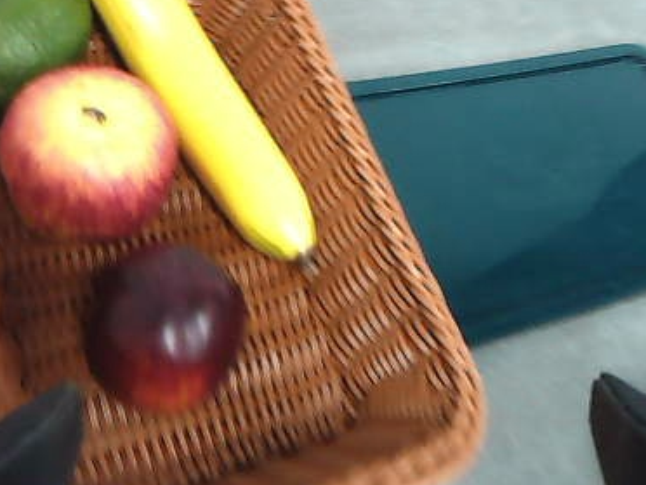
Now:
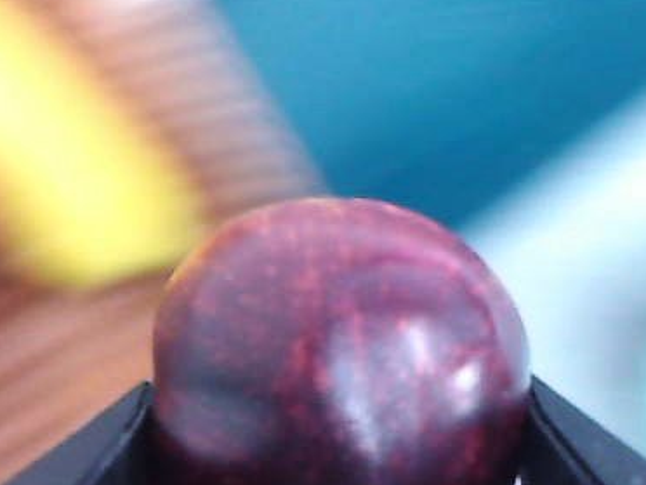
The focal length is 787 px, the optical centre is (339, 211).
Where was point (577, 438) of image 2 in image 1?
on the gripper
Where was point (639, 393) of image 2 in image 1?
out of view
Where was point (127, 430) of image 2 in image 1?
on the gripper
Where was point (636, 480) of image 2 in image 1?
on the gripper
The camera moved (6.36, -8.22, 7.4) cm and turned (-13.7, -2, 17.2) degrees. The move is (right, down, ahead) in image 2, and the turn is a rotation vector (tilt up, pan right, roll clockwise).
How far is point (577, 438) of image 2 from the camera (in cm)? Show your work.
In image 1: it moves with the camera, so can't triangulate
Depth ≈ 9.8 cm
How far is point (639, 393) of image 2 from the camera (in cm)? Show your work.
In image 1: out of view, so can't triangulate
Depth ≈ 32.6 cm
